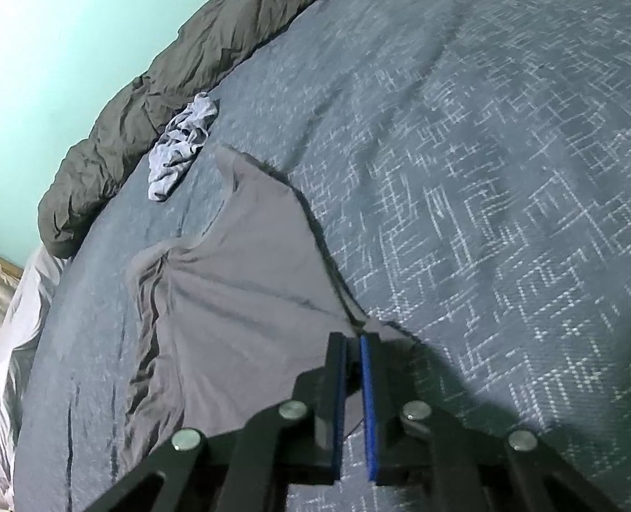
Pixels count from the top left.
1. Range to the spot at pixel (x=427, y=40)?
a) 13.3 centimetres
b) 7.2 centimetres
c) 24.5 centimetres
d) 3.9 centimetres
c
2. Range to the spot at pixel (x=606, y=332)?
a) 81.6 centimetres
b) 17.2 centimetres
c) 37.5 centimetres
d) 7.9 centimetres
d
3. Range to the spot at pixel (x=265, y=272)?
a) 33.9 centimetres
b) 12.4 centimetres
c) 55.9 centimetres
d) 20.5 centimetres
d
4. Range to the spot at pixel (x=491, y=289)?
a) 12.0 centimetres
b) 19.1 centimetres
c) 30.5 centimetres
a
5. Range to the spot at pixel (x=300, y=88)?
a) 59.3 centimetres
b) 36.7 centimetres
b
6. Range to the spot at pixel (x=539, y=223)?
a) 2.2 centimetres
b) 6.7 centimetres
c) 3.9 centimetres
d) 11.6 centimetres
d
